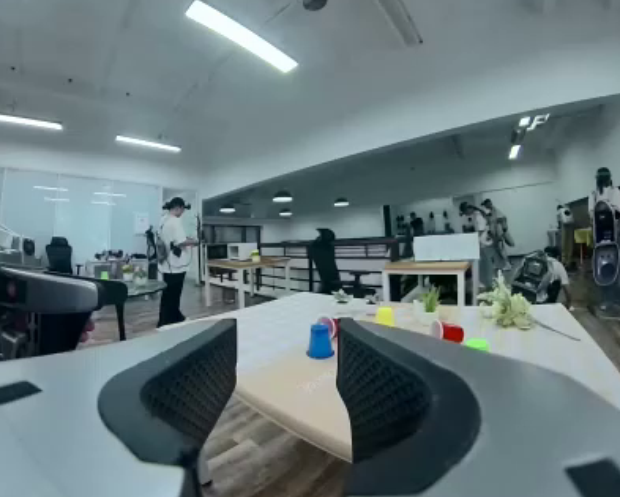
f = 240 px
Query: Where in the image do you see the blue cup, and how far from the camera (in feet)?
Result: (319, 343), 2.0 ft
